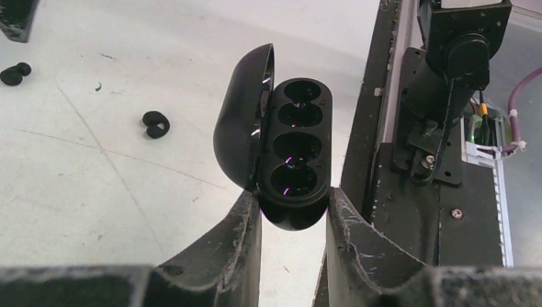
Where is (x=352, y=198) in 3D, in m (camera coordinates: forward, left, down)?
(0.361, -0.076, 0.042)

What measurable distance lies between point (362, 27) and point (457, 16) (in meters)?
0.229

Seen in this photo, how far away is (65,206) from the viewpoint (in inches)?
12.64

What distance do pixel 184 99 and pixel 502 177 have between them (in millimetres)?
330

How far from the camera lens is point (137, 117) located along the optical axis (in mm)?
383

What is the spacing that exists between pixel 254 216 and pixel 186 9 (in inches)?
17.27

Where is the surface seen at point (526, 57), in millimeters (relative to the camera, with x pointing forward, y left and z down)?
(519, -359, -135)

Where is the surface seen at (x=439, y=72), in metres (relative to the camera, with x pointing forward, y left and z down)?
(0.353, -0.157, -0.076)

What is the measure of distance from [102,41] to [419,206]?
1.216 ft

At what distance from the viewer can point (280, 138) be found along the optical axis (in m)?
0.138

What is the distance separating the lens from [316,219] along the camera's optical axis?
0.421 feet

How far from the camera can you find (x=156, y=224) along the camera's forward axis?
0.319 meters

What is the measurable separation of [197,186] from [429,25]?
0.783ft

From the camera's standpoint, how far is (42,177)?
1.095 feet

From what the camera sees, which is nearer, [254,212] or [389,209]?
[254,212]

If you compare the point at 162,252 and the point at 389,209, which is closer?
the point at 162,252

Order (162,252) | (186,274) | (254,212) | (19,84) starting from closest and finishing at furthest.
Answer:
(186,274), (254,212), (162,252), (19,84)

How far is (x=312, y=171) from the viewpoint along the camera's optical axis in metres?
0.129

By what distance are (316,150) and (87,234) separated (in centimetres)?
23.8

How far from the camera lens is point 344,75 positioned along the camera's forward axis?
0.456 meters

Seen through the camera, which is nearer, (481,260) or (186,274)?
(186,274)

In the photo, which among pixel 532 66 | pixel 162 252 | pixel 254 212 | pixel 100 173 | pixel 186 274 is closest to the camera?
pixel 186 274

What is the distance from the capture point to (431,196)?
35.6 cm
